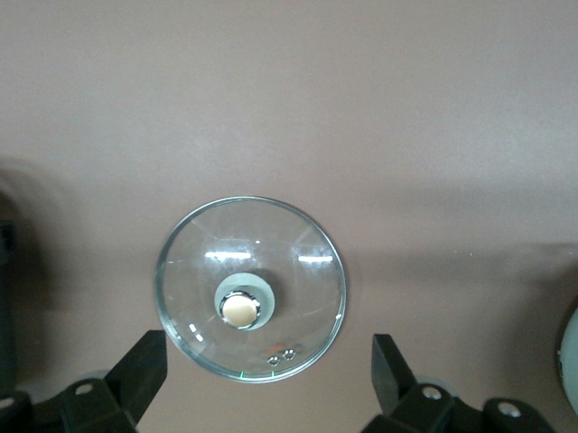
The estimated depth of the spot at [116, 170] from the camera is 43.1 cm.
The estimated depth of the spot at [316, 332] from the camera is 43.7 cm.
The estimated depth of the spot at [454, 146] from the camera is 39.7 cm.
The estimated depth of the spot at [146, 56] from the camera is 40.9 cm.
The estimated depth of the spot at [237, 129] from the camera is 41.3 cm.
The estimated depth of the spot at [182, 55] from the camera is 40.5 cm.
